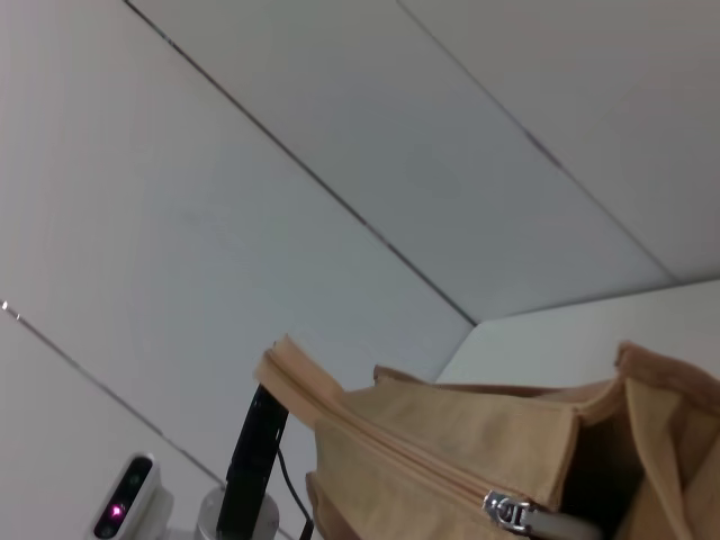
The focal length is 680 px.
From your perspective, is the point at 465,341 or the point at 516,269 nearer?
the point at 516,269

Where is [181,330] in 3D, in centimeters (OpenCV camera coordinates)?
(-26.1, 8.2, 96.0)

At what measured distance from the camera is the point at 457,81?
735mm

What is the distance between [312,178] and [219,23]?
0.254 metres

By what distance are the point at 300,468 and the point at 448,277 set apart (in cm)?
35.8

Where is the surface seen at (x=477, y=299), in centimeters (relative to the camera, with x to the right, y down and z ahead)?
(16.7, 4.3, 103.2)

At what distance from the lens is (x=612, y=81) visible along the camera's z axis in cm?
60.2

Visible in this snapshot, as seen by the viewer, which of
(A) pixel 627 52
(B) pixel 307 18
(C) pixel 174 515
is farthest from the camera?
(C) pixel 174 515

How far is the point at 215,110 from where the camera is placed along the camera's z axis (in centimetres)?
101.1

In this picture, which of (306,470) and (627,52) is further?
(306,470)

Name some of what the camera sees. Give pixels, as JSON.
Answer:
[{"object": "bag", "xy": [450, 444]}]

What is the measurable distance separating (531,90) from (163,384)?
0.616 meters

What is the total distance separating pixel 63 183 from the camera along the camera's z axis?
932mm

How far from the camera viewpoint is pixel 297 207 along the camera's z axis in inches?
40.76

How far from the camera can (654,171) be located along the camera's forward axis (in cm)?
64.2

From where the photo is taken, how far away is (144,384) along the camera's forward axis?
93.6 cm

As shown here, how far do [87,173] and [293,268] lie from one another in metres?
0.312

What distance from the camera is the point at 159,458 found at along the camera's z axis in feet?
3.053
